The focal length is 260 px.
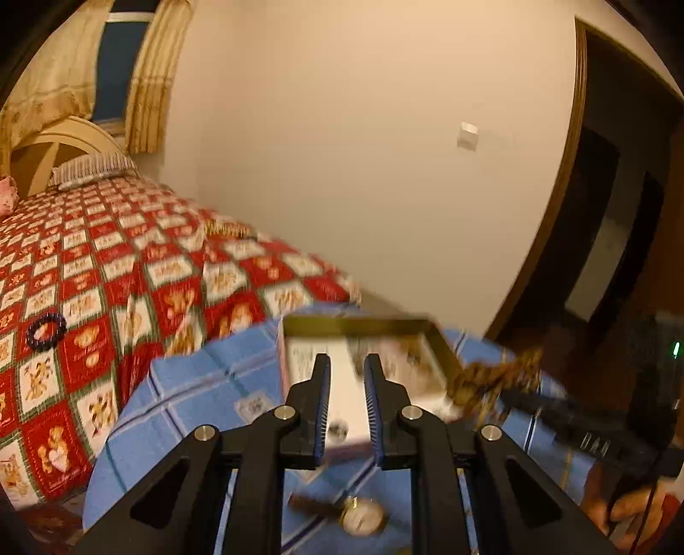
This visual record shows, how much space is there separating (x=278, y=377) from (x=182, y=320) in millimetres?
150

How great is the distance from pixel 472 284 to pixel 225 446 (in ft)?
4.25

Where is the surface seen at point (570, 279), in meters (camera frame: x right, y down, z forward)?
(2.398, -0.160, 2.028)

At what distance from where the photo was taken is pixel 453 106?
0.89 meters

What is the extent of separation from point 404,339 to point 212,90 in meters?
2.44

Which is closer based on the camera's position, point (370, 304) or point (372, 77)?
point (372, 77)

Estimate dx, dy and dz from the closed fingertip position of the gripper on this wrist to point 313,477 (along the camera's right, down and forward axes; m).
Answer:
(-0.027, 0.123, 0.055)

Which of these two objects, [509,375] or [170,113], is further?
[170,113]

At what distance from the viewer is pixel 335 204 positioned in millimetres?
1390

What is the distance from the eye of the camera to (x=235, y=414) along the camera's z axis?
8.23 inches

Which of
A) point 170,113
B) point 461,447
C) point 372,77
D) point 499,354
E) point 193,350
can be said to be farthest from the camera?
point 170,113

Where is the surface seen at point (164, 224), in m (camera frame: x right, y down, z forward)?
(-0.467, -0.182, 0.550)

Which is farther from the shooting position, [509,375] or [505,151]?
[505,151]

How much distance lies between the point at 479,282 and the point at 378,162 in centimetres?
76.5

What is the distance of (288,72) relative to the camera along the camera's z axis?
1183 millimetres

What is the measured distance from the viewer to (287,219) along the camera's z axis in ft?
5.23

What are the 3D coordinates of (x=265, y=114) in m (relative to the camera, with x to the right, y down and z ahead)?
(-0.520, -1.185, 1.375)

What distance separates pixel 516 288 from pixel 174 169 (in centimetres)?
251.1

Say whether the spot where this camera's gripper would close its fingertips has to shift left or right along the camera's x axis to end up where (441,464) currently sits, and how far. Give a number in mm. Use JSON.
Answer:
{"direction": "right", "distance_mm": 26}

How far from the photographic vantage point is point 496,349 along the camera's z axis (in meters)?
0.39

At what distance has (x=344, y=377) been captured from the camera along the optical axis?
0.941 feet

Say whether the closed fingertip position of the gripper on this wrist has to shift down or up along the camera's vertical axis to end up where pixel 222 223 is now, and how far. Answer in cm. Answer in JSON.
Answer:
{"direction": "up", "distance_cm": 22.8}

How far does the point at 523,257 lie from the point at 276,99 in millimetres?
1677

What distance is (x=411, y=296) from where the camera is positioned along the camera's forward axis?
136.7 centimetres

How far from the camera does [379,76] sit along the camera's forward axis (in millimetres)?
982

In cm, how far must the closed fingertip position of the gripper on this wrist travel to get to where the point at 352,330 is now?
19.4

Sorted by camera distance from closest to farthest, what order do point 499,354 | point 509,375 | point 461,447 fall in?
point 461,447
point 509,375
point 499,354
